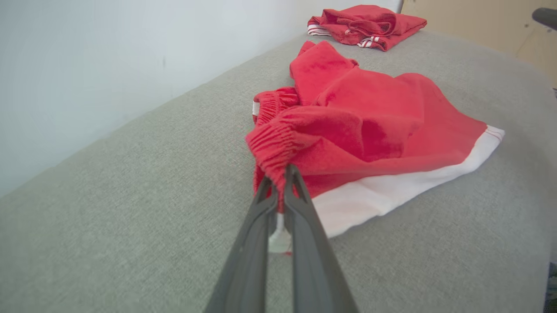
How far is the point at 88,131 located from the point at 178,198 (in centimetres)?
31.9

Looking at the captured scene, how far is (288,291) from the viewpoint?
142 mm

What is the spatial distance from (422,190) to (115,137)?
0.348 meters

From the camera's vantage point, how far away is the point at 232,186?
19.3 cm

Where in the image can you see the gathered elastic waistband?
(274, 143)

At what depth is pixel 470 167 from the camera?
202 millimetres

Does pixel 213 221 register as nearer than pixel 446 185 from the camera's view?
Yes

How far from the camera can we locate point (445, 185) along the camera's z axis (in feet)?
0.638

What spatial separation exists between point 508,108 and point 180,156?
42.2cm

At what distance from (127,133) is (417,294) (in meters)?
0.338

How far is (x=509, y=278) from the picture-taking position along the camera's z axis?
15.0 cm

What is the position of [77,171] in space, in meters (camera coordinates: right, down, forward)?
(-0.222, 0.022, 0.226)

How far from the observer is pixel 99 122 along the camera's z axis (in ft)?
1.238

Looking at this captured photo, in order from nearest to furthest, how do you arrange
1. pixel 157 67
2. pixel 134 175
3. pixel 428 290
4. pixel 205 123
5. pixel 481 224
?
pixel 428 290 → pixel 481 224 → pixel 134 175 → pixel 205 123 → pixel 157 67

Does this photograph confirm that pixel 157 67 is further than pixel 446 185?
Yes

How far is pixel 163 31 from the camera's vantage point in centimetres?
38.7

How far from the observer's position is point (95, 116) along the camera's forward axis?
0.369 meters

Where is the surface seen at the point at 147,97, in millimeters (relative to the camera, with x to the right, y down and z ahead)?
(-261, -107, 421)
